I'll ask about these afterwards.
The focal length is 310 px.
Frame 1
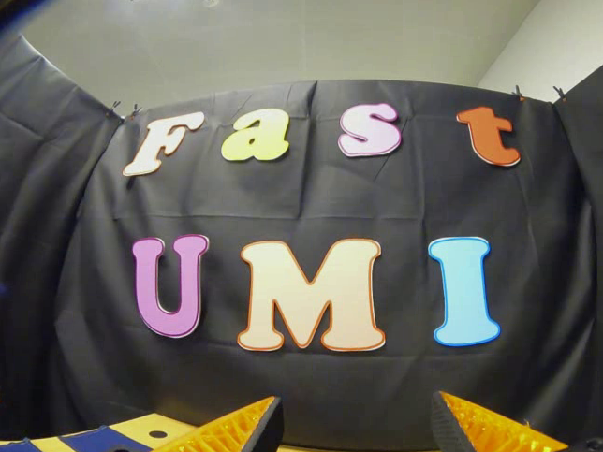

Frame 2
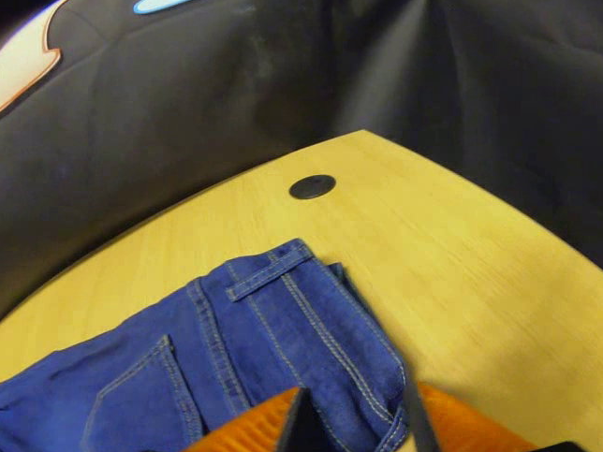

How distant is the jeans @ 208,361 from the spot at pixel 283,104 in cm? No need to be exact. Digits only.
38
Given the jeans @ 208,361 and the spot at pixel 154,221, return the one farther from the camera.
spot at pixel 154,221
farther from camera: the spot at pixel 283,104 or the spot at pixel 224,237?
spot at pixel 283,104
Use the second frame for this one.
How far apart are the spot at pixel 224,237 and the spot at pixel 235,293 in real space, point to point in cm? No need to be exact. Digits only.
10
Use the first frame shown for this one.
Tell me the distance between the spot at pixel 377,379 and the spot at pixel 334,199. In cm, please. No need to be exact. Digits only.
48
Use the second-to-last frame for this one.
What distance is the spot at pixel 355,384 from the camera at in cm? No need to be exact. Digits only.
55
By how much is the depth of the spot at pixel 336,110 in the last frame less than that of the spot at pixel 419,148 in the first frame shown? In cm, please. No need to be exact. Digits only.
29
